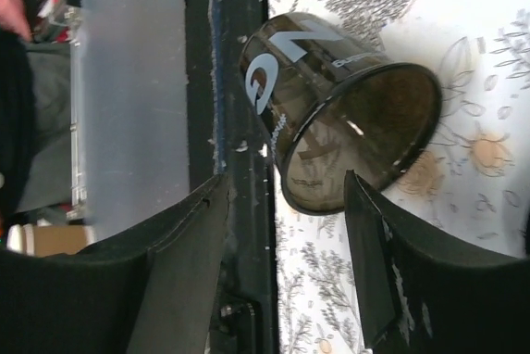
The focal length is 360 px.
Along the gripper's pointing direction, how far is the fingertip plane from the dark printed cup at [376, 112]? Use a full sentence. The remaining forward travel before the fingers are even with the dark printed cup at [376, 112] is 6.1 cm.
How far do the fingertips need to slide left or right to match up with the dark printed cup at [376, 112]? Use a full sentence. Taken left-right from the claw, the dark printed cup at [376, 112] is located 5.0 cm right.
